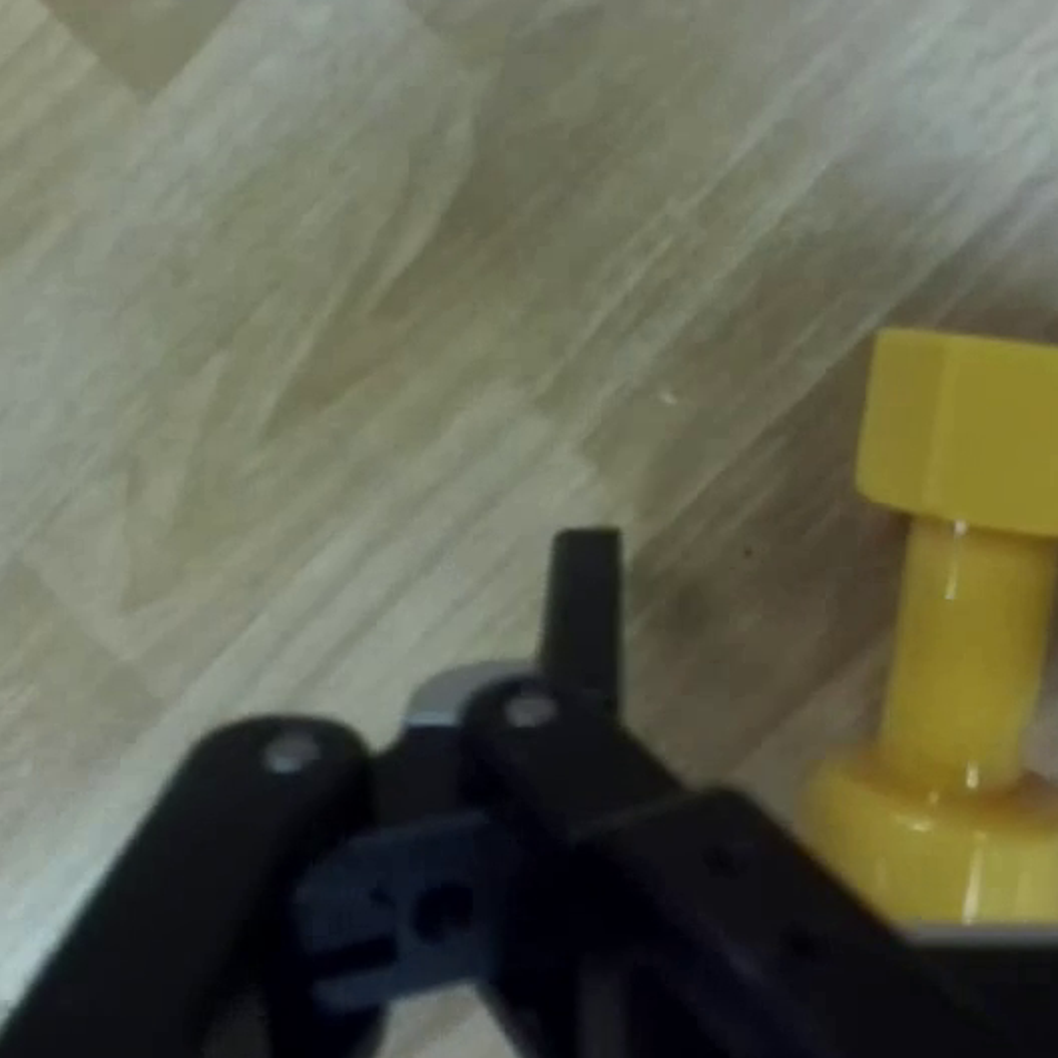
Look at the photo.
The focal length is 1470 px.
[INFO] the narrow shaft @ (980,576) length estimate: 2.8 cm
